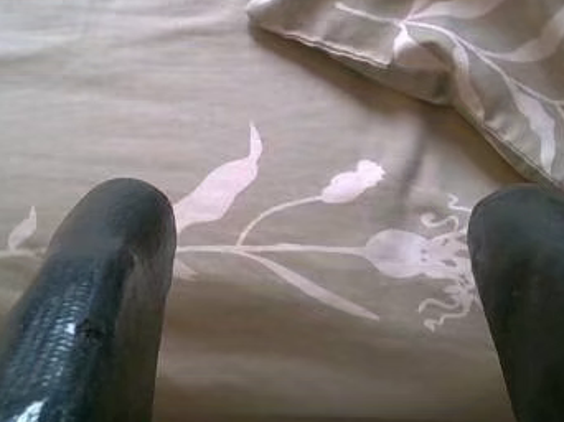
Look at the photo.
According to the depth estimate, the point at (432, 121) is 31.6 centimeters from the camera.
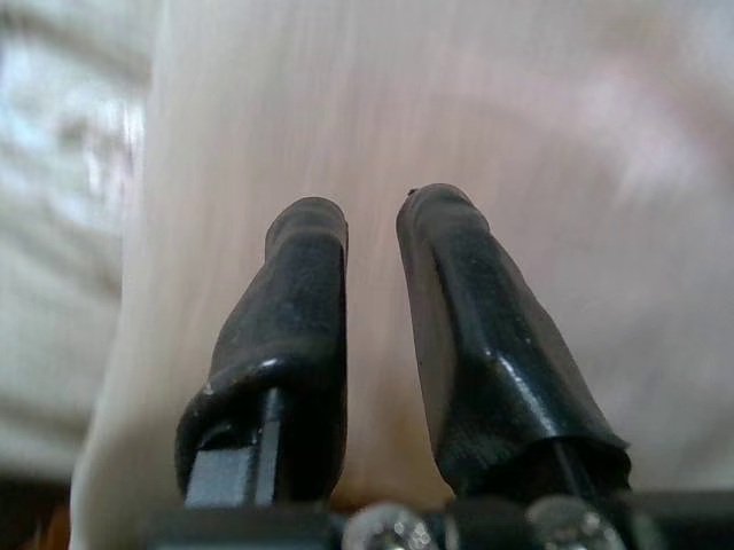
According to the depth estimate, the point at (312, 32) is 17.9 centimeters from the camera.
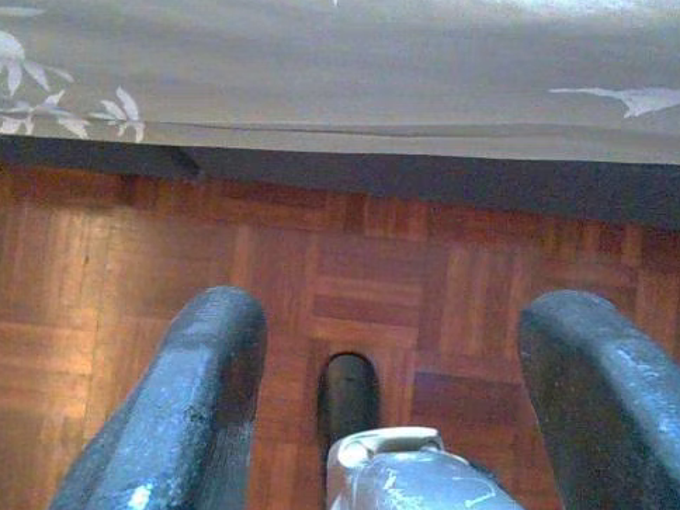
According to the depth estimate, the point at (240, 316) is 8.8 centimeters from the camera.
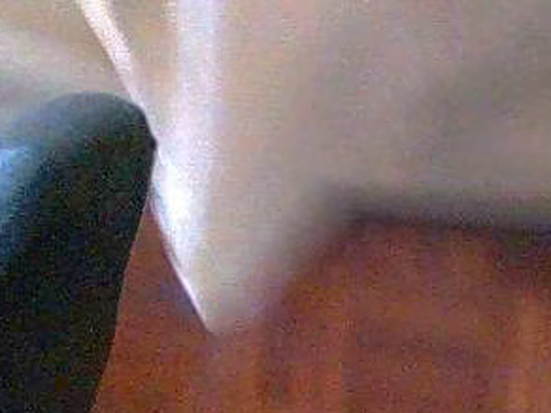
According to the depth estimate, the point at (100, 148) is 8.7 centimeters from the camera.
